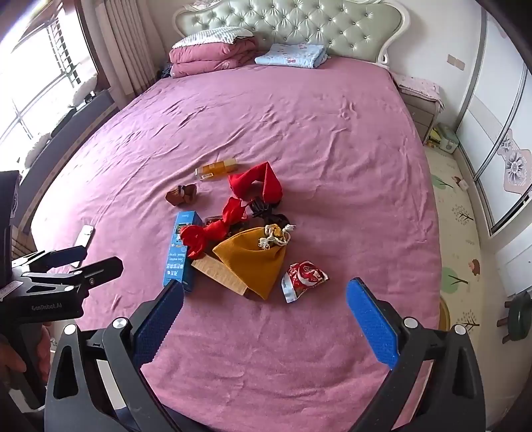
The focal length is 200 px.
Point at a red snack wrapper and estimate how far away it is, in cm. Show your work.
Position in the image: (303, 275)
Edges: (291, 264), (307, 289)
Apparent size = sqrt((307 - 291)**2 + (289 - 264)**2) = 30 px
Actual size ~ 5.4 cm
Distance from the camera = focal length * actual size / apparent size = 200 * 5.4 / 30 = 36.0 cm
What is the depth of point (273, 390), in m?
0.270
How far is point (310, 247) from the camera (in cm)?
41.8
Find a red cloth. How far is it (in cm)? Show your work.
Position in the image: (195, 236)
Edges: (186, 245), (245, 208)
Apparent size = sqrt((245 - 186)**2 + (245 - 208)**2) = 70 px
Actual size ~ 14.6 cm
Distance from the camera = focal length * actual size / apparent size = 200 * 14.6 / 70 = 41.7 cm
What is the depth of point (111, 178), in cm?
63.6
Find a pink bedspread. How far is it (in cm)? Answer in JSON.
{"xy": [237, 363], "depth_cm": 30.6}
